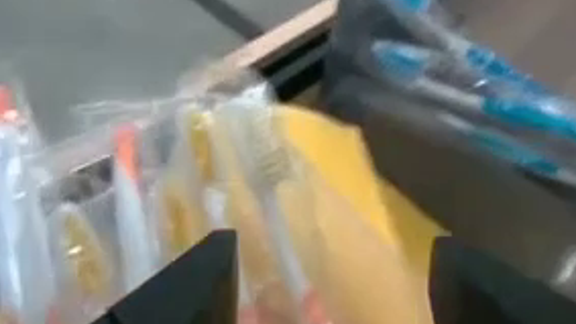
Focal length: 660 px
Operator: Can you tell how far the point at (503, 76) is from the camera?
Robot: 32.6 cm
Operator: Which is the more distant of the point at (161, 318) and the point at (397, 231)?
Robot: the point at (397, 231)
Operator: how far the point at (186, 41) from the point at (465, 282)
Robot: 166.7 cm
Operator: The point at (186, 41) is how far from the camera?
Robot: 169.8 cm
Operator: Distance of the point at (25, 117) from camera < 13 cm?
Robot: no
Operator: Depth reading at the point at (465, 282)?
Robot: 8.9 cm
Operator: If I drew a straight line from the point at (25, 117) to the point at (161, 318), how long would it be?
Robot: 12.6 cm
